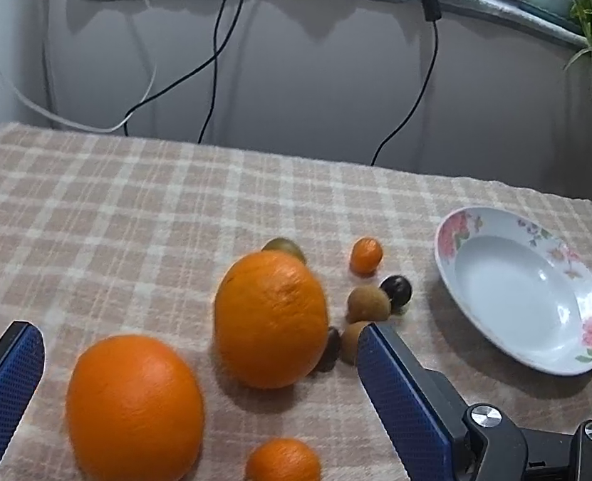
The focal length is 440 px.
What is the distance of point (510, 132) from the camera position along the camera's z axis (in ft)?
2.022

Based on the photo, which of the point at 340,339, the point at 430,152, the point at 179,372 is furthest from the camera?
the point at 430,152

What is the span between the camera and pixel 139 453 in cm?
15.2

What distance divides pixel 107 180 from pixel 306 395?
0.811 ft

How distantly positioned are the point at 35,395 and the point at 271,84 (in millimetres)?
470

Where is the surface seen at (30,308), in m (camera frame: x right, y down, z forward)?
(-0.163, 0.046, 0.235)

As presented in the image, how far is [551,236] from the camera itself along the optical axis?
1.209 ft

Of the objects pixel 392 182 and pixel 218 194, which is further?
pixel 392 182

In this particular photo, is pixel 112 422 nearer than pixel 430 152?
Yes

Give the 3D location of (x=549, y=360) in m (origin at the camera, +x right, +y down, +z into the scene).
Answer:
(0.192, 0.089, 0.277)

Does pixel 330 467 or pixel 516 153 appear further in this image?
pixel 516 153

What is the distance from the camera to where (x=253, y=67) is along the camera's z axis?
20.90 inches

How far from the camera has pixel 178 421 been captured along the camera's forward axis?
0.167 meters

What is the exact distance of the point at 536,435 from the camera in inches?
2.99

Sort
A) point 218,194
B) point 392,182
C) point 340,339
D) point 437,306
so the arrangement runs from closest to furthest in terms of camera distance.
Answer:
point 340,339
point 437,306
point 218,194
point 392,182

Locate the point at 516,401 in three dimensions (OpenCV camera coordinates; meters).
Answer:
(0.156, 0.109, 0.259)

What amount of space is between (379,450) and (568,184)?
68.6 cm

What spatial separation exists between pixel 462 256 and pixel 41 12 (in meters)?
0.555

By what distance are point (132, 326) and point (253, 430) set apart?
9.7 centimetres

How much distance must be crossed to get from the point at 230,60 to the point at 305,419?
44.7 cm

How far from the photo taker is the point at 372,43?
1.704ft

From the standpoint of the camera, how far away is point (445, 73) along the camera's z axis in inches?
21.71

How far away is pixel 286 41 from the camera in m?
0.511
